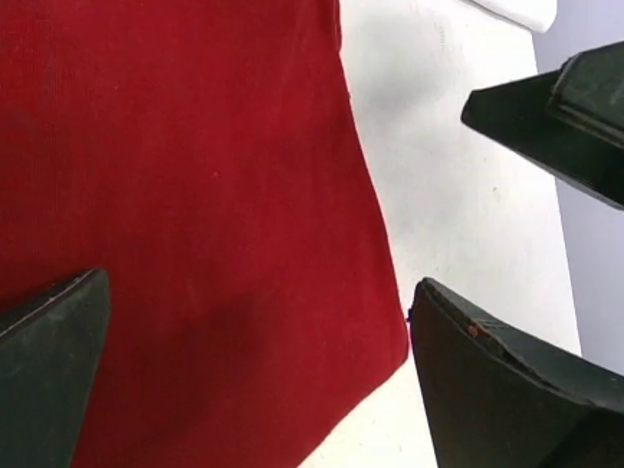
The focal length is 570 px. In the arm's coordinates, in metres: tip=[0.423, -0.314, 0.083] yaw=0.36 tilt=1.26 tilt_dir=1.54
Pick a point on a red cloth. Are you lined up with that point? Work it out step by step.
Red cloth: at (75, 78)
Spot straight below the gripper: (128, 293)
Offset right in the image ≈ -0.029 m
Offset up in the image ≈ 0.064 m
Image right, in the arm's axes = (cos(yaw), sin(yaw)) = (cos(0.36), sin(0.36)) = (0.936, 0.352)
Image up, in the arm's axes = (-sin(yaw), cos(yaw)) = (-0.352, 0.936)
Move = offset right × image right + offset up × image up = -0.029 × (0.936, 0.352) + 0.064 × (-0.352, 0.936) = (-0.050, 0.050) m
Target = tip + move = (0.423, -0.314) + (-0.050, 0.050) = (0.373, -0.264) m
Length of the move = √((-0.050)² + 0.050²) = 0.071 m
Lined up (within 0.02 m)? 0.071 ≥ 0.02, so no
